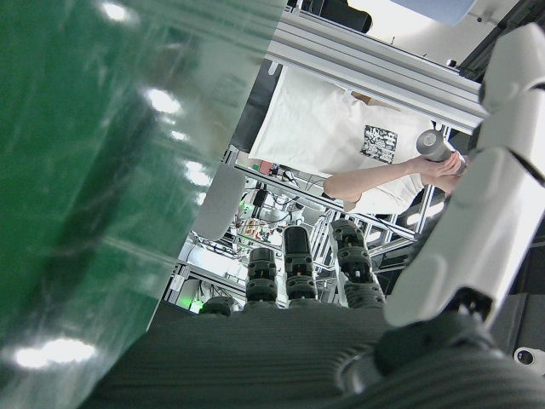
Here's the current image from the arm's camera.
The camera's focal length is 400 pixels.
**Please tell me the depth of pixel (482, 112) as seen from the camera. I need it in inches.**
It's 20.8 inches away.

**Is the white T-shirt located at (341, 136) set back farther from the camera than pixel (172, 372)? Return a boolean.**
true

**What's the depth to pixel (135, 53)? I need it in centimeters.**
I'd estimate 8.6 centimeters.

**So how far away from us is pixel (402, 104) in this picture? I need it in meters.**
Pixel (402, 104) sits about 0.540 meters away.

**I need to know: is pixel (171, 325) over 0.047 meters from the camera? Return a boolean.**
true

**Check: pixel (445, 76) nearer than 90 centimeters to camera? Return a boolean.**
true

